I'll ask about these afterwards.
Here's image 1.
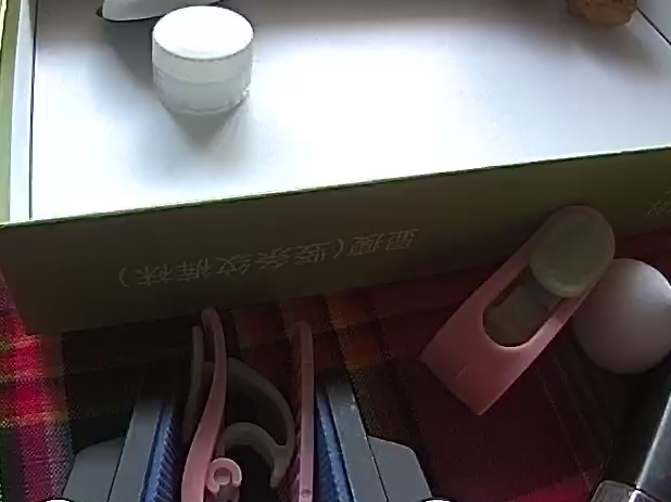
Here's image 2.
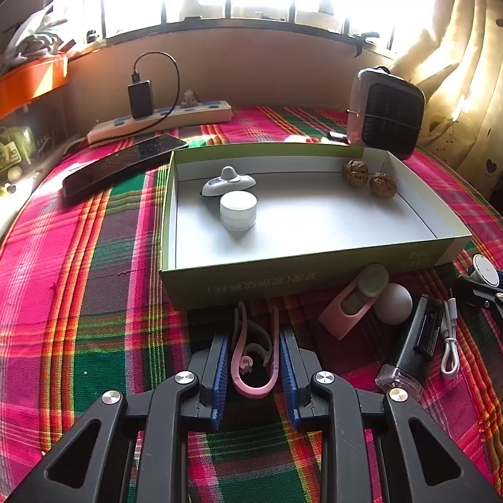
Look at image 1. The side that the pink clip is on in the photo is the right.
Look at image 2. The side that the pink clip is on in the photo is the right.
